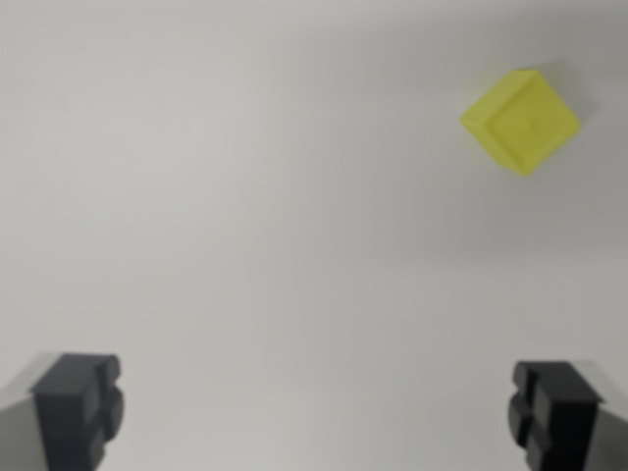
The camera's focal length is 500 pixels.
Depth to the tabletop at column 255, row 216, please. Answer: about 44.3 centimeters
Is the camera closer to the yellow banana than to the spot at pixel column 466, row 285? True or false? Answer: not in this picture
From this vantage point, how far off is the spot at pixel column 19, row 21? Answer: about 40.1 centimeters
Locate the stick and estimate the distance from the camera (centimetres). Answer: not visible
